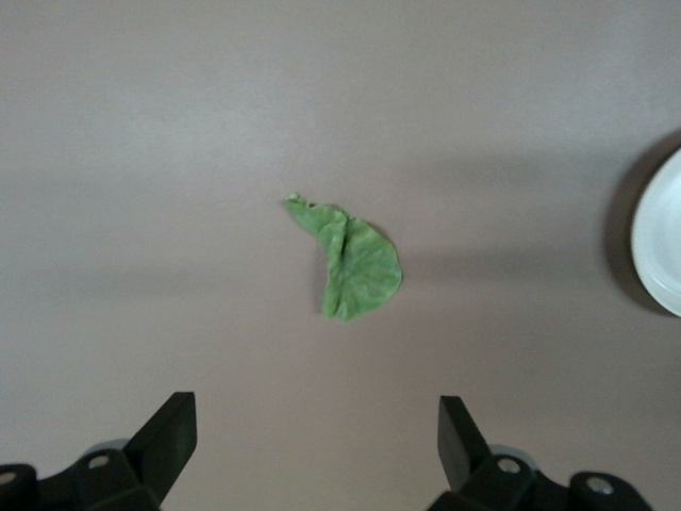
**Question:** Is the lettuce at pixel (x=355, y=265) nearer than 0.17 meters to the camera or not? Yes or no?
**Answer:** no

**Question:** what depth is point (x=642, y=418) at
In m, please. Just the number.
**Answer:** 0.459

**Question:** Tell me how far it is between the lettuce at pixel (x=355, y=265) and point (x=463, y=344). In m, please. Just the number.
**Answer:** 0.147

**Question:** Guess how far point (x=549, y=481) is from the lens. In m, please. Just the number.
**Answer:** 0.106

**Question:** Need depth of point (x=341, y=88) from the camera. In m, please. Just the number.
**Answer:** 0.390

